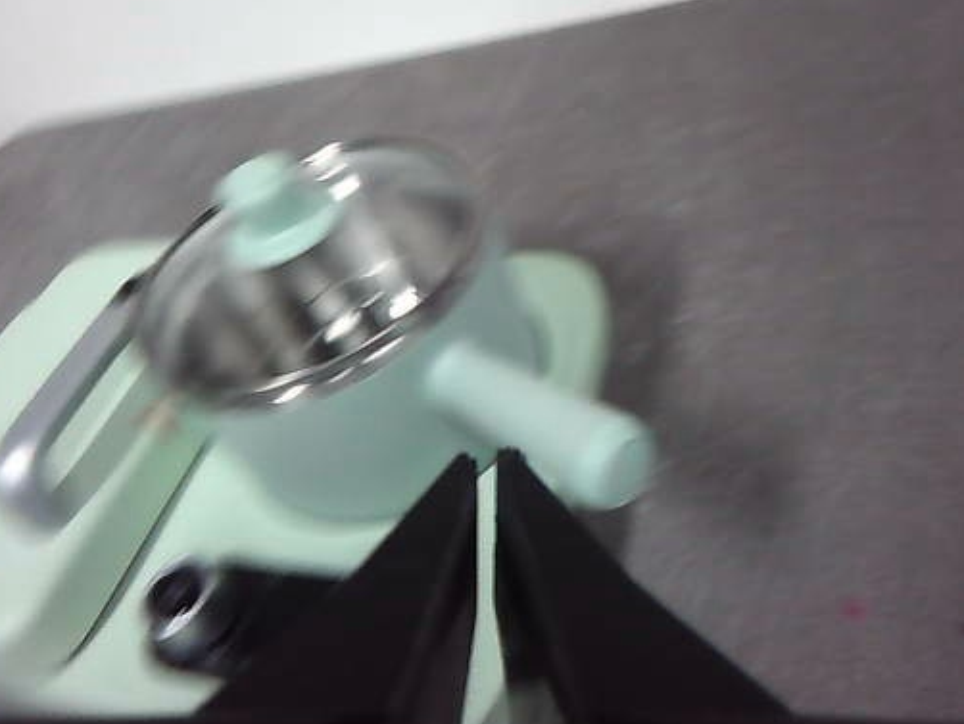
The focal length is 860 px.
Operator: Measure the sideways offset of the steamer near (x=354, y=390) from the jaws. (in millimeters) Count left as positive.
Robot: +46
Operator: What is the distance between the camera and the steamer near (x=354, y=390)? (in millimeters)
Robot: 309
